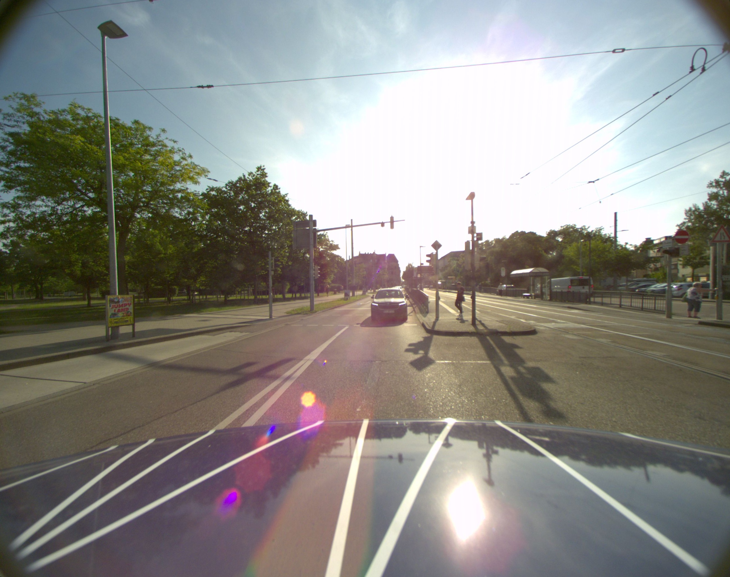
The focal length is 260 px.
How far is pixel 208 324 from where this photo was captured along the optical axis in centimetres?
1168

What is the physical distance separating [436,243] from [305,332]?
725cm

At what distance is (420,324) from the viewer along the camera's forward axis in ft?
36.6

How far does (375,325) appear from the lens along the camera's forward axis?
11.2 m

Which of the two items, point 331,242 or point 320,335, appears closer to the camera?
point 320,335

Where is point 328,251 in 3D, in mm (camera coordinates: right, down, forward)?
(-5553, -5843, 37376)

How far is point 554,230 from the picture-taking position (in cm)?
6339

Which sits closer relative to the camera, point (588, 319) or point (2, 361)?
point (2, 361)

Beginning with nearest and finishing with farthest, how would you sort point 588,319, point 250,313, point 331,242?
point 588,319, point 250,313, point 331,242

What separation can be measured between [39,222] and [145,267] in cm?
1048

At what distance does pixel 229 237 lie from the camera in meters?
20.3

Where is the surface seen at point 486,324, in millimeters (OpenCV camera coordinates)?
(4625, 1270, 9874)

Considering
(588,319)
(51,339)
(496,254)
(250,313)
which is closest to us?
(51,339)

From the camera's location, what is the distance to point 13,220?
14513 mm

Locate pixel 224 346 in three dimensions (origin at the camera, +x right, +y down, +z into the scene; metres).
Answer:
(-4.29, 1.66, 7.74)

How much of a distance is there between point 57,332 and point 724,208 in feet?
207

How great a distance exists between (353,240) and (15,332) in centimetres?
3128

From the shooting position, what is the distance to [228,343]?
27.0 ft

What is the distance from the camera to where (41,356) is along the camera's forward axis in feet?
20.1

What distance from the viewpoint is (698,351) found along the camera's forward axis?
19.8 ft

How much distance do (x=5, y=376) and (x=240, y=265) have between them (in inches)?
604

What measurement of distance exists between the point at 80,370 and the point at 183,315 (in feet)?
35.1

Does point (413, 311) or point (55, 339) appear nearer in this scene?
point (55, 339)
